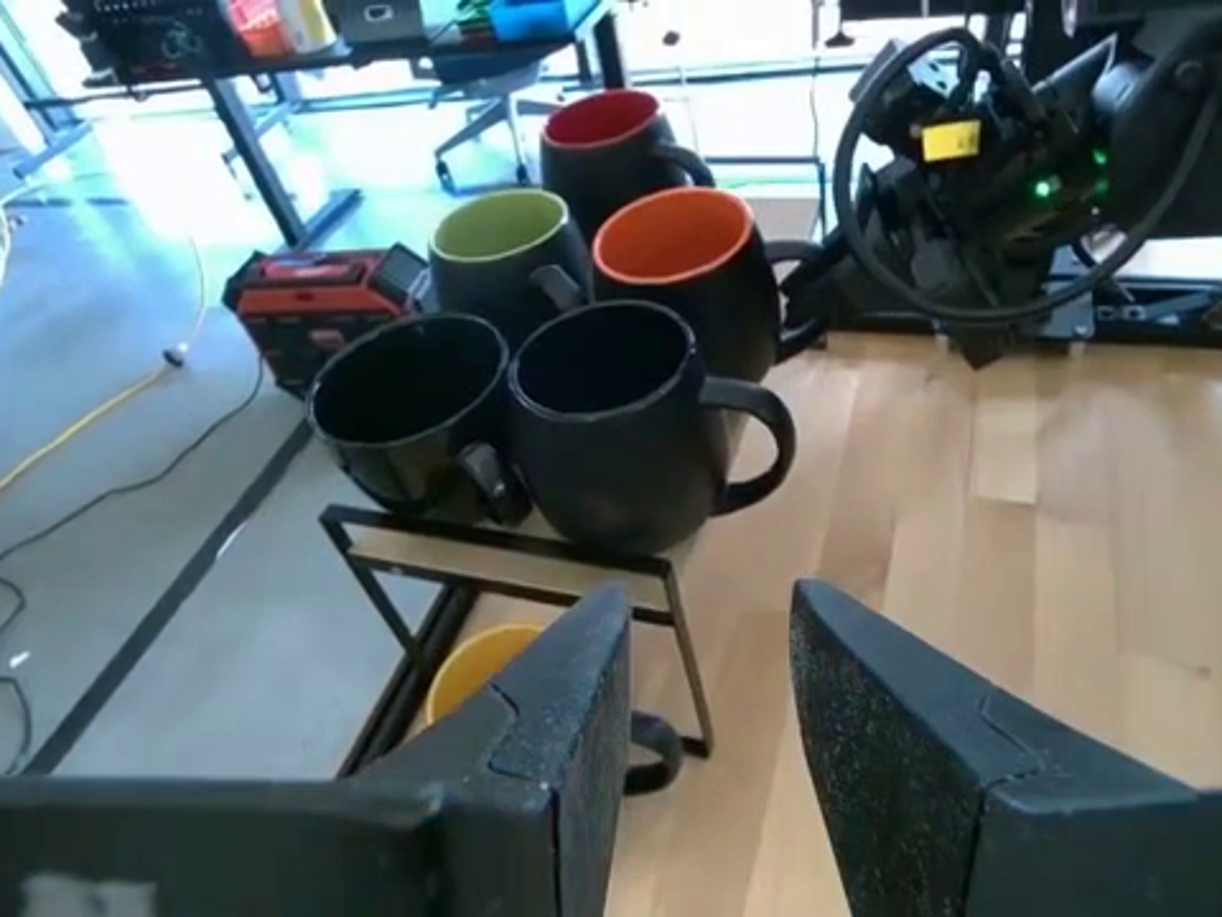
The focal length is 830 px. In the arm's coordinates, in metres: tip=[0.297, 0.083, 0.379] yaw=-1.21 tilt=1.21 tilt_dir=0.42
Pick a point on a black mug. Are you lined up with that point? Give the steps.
Black mug: pixel (619, 441)
Where the gripper would land if lowered vertically: below the image
Gap right in the image ≈ -0.037 m
Gap up in the image ≈ 0.201 m
Image right, in the arm's axes = (cos(yaw), sin(yaw)) = (cos(-1.21), sin(-1.21)) = (0.353, -0.936)
Image up, in the arm's axes = (-sin(yaw), cos(yaw)) = (0.936, 0.353)
Move = gap right · image right + gap up · image up = -0.037 · (0.353, -0.936) + 0.201 · (0.936, 0.353) = (0.175, 0.106) m
Goal = tip + move = (0.297, 0.083) + (0.175, 0.106) = (0.472, 0.189) m
Length of the move = √(0.175² + 0.106²) = 0.205 m
Lined up (within 0.02 m)? 0.205 ≥ 0.02, so no
